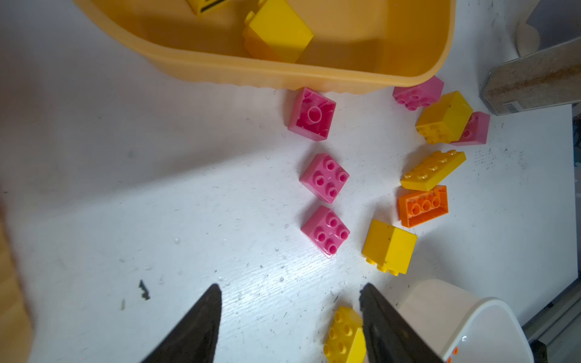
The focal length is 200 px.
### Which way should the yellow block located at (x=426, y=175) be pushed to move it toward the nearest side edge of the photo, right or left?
right

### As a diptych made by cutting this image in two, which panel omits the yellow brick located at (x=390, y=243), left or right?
left

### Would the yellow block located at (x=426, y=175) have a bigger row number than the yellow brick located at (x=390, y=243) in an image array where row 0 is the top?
no

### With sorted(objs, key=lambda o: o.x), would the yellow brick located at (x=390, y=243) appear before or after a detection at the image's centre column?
after

